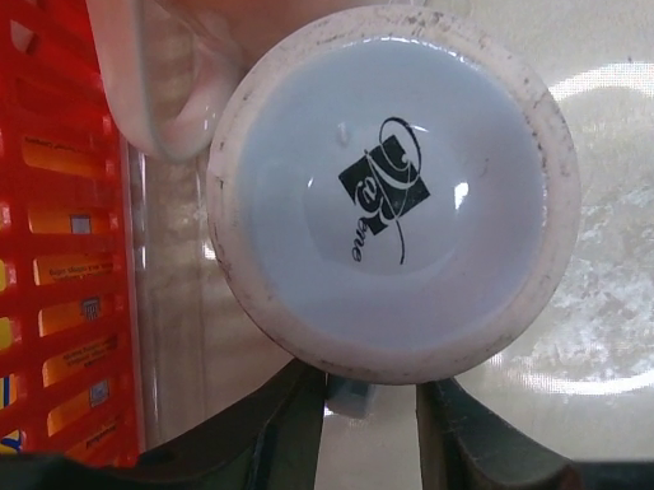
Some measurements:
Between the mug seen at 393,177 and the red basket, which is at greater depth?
the red basket
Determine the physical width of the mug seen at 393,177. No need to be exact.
7 centimeters
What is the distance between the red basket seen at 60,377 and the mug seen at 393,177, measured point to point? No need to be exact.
12 centimeters
